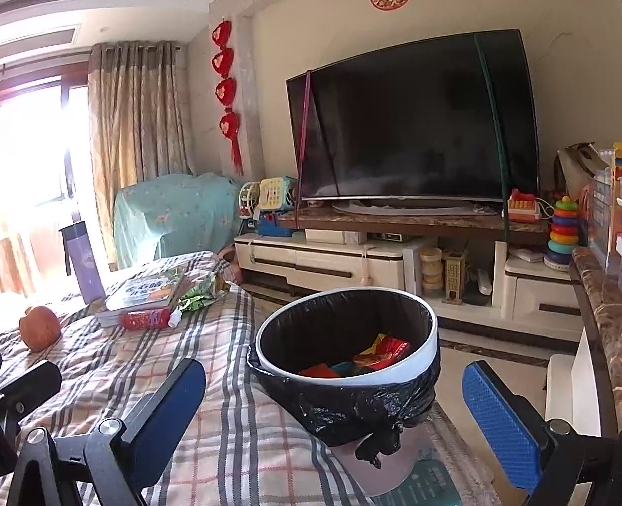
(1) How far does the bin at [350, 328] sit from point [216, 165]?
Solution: Approx. 2.44 m
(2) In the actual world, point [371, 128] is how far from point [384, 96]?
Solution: Approx. 0.17 m
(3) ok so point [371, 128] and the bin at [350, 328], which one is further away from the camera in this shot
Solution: Point [371, 128]
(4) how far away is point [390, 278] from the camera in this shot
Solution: Approx. 1.24 m
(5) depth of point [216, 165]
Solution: Approx. 2.53 m
